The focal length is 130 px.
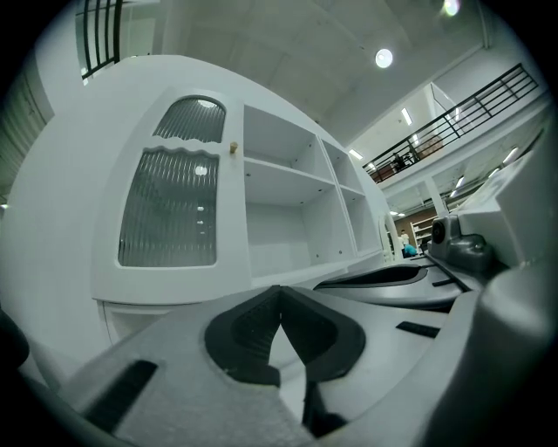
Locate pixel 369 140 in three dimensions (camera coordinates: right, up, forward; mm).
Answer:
(3346, 3052, 3923)

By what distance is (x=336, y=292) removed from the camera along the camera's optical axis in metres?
0.087

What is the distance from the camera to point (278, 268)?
0.534 metres

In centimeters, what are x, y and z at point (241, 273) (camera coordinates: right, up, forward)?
(-7.2, -9.5, 22.9)

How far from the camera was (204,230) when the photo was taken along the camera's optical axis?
22.5 cm

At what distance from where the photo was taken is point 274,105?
1014 millimetres

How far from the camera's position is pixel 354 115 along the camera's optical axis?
3317 millimetres

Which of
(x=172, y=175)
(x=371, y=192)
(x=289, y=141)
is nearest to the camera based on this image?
(x=172, y=175)

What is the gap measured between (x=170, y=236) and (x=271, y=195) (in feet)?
1.311

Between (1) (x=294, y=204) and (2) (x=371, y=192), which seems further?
(2) (x=371, y=192)

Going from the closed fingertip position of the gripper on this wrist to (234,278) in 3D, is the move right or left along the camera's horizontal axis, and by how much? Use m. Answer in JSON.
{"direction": "left", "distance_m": 0.089}

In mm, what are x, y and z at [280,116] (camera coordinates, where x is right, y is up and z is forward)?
(1, 475, 498)

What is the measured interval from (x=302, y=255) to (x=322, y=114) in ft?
16.987

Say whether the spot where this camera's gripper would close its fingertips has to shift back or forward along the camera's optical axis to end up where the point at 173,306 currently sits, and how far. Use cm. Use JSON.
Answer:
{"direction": "forward", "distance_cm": 5.1}

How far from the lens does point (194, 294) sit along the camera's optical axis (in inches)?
7.04

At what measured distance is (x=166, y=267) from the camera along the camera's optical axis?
0.172m

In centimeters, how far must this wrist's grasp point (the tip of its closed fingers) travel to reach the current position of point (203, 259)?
17.3

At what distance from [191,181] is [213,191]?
0.052 meters

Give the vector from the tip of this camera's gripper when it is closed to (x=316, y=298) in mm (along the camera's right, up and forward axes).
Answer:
(15, 4, -33)

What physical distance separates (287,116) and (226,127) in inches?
41.02

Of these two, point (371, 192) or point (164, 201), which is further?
point (371, 192)

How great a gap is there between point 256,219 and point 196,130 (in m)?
0.386

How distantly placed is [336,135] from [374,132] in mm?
1423

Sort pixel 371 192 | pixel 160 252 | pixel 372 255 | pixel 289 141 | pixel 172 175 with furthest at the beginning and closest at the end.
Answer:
pixel 371 192 > pixel 289 141 > pixel 372 255 > pixel 172 175 > pixel 160 252

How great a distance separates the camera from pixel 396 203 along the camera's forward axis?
4.193 metres

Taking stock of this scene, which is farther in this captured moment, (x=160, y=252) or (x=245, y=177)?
(x=245, y=177)

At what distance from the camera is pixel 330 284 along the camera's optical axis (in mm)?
101
